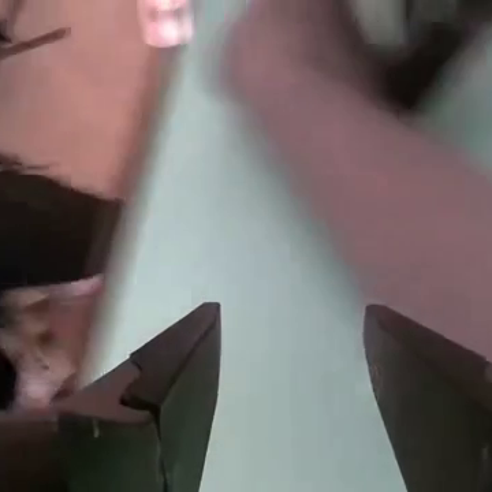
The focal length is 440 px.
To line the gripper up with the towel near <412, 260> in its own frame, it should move 7.1 centimeters to the right and 2.6 centimeters down.
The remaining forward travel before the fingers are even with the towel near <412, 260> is 10.5 centimeters.
